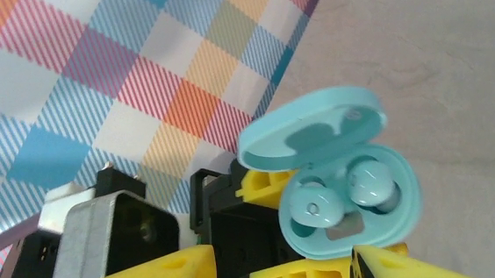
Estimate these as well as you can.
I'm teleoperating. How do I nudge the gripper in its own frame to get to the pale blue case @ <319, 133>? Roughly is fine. Right 0.01 m, up 0.01 m, forward 0.05 m.
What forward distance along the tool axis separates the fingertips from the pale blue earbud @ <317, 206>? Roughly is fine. About 0.04 m.
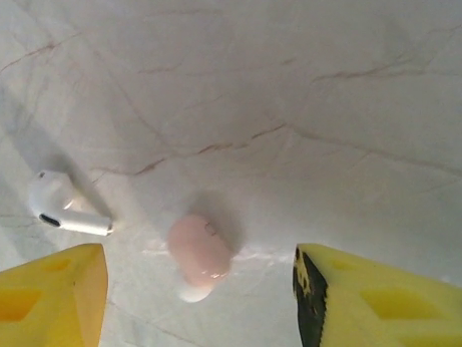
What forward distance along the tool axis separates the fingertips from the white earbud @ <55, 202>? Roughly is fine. About 0.04 m.
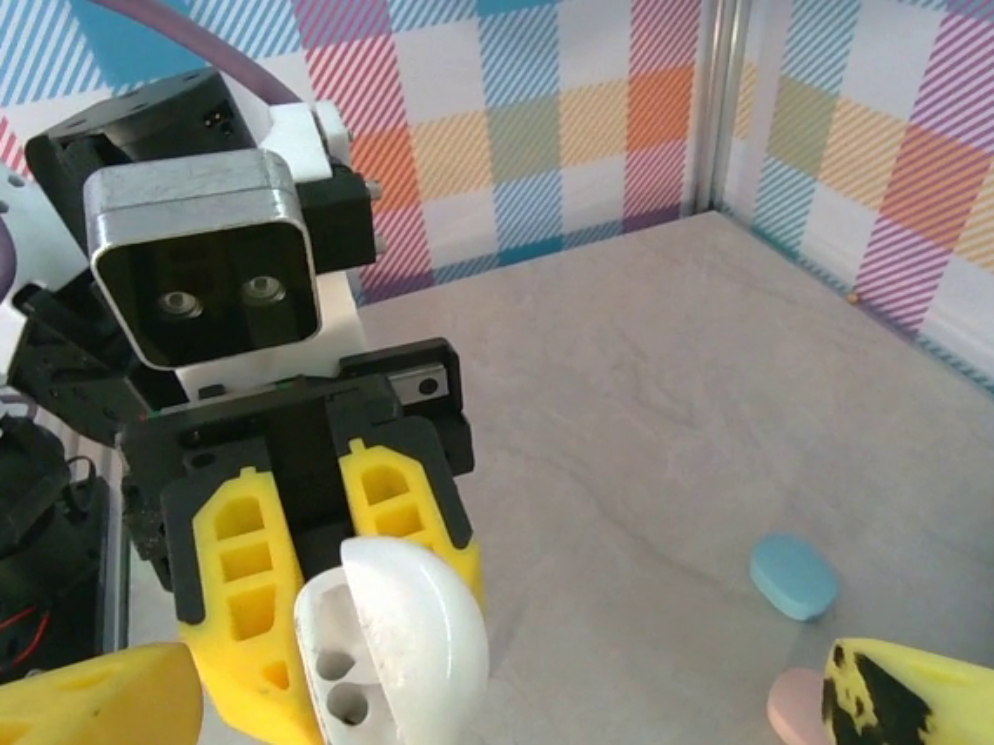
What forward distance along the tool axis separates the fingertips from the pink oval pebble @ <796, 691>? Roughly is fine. About 0.21 m.
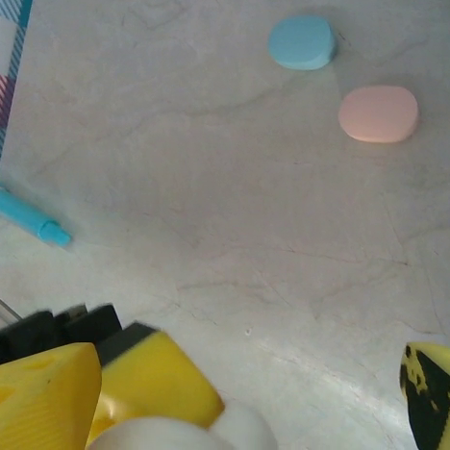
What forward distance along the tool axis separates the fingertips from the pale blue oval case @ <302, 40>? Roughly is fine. About 0.29 m.
